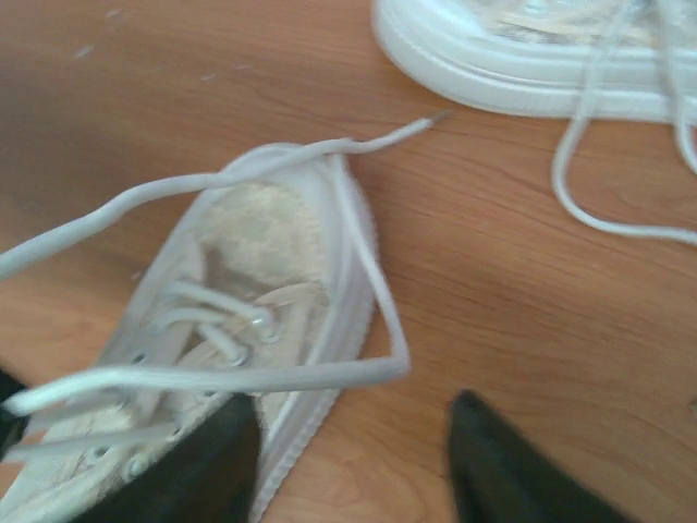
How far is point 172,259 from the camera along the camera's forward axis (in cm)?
18.2

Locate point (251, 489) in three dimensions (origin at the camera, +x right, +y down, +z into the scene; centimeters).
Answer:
(-2.0, 4.6, 8.4)

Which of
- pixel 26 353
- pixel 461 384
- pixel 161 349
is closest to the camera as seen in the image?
pixel 161 349

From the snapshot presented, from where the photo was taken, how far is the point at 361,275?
0.181 m

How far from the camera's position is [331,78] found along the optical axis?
10.69 inches

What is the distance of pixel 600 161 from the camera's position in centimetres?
23.4

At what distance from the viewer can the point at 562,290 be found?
0.692 feet

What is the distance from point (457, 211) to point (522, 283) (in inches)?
1.98

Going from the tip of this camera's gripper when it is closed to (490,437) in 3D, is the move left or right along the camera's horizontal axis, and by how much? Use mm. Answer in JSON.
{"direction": "right", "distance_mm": 21}

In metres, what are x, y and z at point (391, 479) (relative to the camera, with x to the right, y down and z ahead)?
(0.019, 0.097, 0.188)

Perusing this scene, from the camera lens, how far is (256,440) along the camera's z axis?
8.9 cm

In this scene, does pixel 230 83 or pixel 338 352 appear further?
pixel 230 83

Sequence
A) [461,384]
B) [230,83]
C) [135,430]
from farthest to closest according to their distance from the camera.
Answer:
1. [230,83]
2. [461,384]
3. [135,430]

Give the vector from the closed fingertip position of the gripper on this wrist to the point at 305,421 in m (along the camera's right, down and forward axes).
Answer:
(-0.019, 0.032, 0.079)

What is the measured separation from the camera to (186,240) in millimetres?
186

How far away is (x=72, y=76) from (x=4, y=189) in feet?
0.298

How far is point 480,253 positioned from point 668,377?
0.329 feet

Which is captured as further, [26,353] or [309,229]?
[26,353]

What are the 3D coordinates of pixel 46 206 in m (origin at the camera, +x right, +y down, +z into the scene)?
(-0.183, -0.033, 0.256)

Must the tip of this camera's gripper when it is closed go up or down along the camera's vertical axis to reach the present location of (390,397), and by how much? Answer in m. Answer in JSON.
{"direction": "down", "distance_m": 0.030}

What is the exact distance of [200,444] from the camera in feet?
0.214

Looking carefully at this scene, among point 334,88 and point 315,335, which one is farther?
point 334,88

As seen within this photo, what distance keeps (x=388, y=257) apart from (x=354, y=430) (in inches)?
3.43

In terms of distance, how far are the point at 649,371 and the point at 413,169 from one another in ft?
0.500

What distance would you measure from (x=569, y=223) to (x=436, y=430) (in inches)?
4.98

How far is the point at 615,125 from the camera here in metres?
0.241

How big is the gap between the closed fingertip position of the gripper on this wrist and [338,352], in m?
0.087
